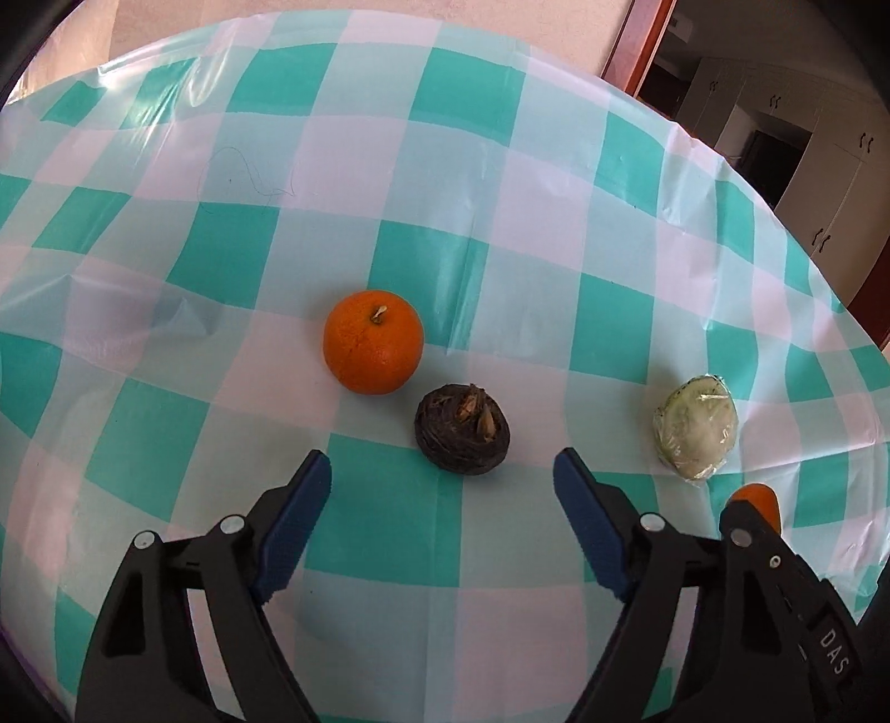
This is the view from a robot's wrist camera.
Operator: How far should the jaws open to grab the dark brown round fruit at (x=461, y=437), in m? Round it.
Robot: roughly 0.04 meters
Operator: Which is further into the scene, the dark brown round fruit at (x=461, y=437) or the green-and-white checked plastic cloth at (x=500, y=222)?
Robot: the green-and-white checked plastic cloth
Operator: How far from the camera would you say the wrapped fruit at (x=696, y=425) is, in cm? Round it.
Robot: roughly 15 centimeters
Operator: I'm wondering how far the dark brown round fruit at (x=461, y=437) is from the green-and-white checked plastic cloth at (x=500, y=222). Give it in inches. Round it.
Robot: roughly 4 inches
